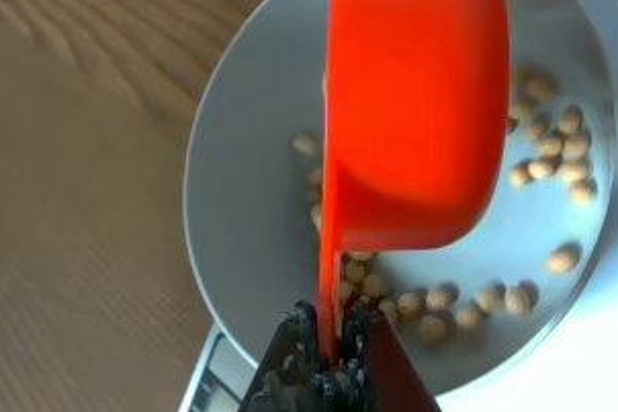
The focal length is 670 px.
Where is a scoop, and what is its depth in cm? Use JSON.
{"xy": [418, 9], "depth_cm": 9.7}
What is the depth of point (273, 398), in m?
0.074
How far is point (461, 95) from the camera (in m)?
0.095
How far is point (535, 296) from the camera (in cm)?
16.7
